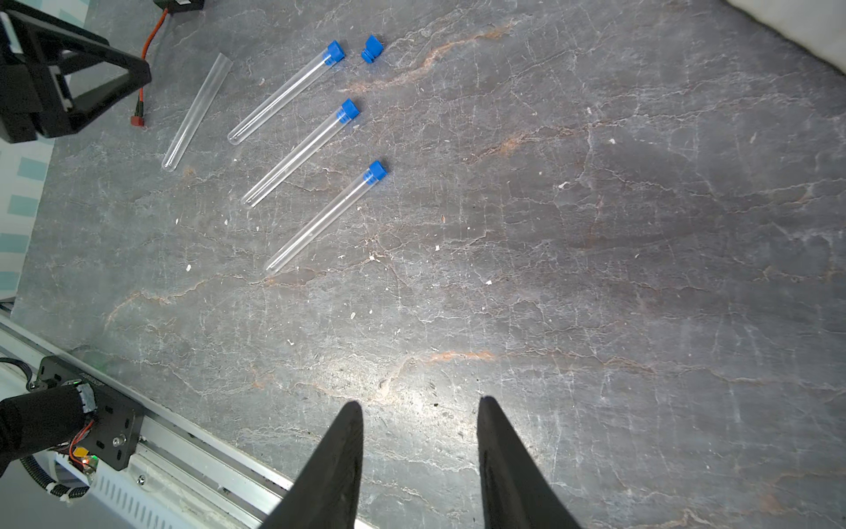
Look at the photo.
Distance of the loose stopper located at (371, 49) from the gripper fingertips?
31.8 cm
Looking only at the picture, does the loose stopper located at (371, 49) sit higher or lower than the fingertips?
higher
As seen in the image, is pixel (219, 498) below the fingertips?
yes
